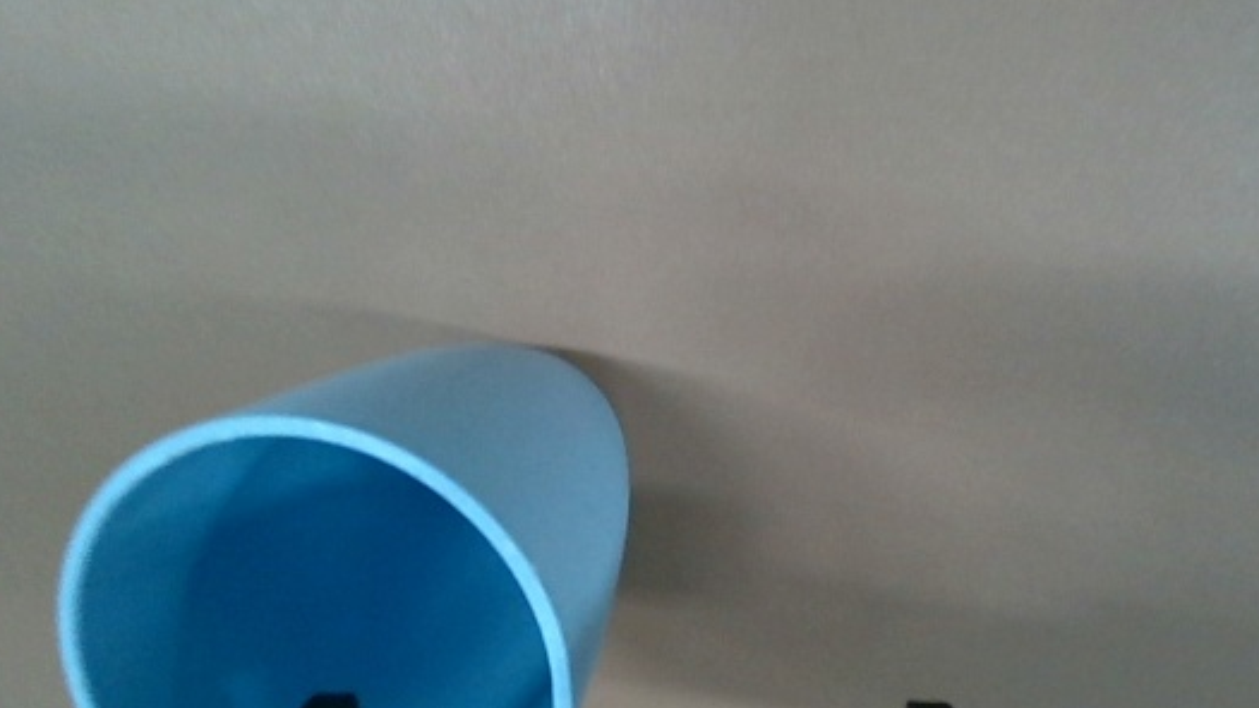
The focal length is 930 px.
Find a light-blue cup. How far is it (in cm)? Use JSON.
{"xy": [245, 589], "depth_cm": 17.1}
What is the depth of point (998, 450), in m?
0.22
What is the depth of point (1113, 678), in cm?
23.0
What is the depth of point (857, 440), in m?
0.22
